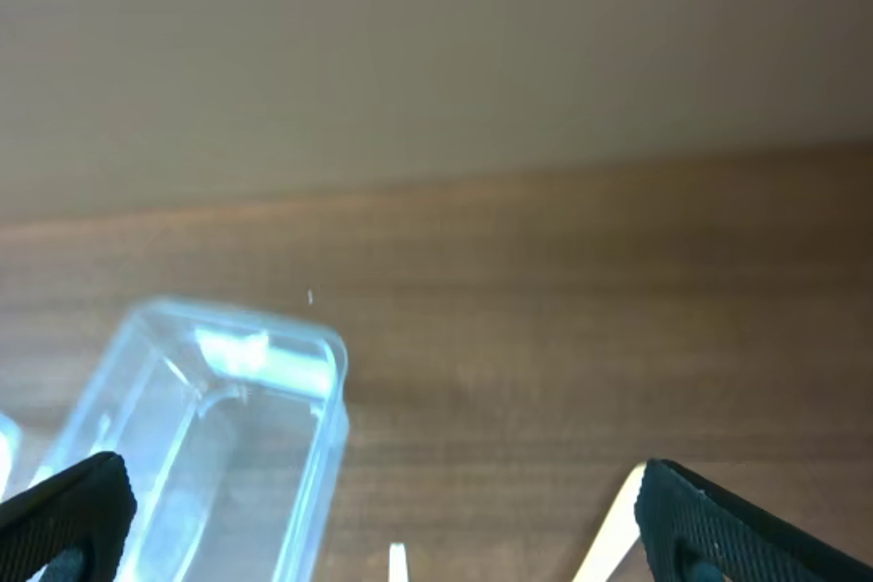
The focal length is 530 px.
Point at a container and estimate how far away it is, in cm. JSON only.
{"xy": [210, 403], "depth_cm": 36.6}
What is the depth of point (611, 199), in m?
0.436
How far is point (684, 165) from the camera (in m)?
0.451
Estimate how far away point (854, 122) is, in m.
0.430
